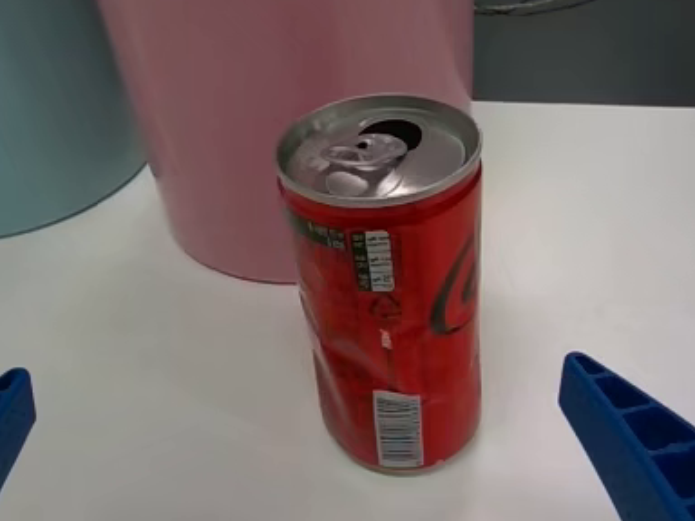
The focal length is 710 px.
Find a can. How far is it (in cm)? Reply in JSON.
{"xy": [386, 221], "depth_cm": 16.0}
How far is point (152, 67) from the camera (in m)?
0.257
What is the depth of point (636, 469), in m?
0.112
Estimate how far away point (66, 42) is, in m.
0.330
